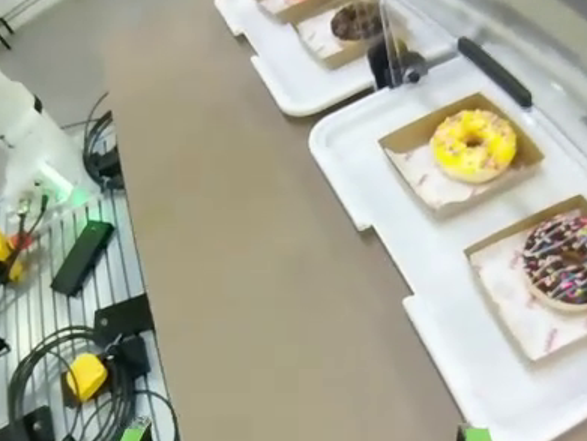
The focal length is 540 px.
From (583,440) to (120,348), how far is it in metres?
0.62

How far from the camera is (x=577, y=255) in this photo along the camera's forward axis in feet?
1.49

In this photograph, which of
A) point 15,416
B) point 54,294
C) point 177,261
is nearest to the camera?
point 177,261

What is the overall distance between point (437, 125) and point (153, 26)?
697 mm

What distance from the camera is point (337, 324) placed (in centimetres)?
53.7

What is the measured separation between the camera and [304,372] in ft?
1.69

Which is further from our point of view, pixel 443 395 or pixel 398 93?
pixel 398 93

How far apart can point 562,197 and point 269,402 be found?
37.1cm

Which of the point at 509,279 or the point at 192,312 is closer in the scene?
the point at 509,279

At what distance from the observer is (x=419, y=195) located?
0.57 metres

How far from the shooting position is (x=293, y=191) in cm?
66.2

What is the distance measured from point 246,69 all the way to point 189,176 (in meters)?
0.22

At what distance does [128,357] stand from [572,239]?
0.60 meters

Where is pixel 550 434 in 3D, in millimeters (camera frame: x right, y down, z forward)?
(211, 167, 383)

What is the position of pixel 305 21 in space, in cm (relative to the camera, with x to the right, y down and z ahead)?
(2.1, -33.4, 87.2)

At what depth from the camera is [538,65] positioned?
40.5 cm

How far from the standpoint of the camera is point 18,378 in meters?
0.77

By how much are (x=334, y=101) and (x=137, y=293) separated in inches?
16.86

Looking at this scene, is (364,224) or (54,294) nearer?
(364,224)

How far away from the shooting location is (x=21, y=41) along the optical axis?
140.65 inches

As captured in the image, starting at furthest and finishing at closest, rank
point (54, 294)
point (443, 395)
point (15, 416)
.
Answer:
1. point (54, 294)
2. point (15, 416)
3. point (443, 395)

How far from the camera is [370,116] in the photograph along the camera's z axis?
67.2cm

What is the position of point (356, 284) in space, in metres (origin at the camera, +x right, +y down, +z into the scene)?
(0.065, 0.065, 0.558)
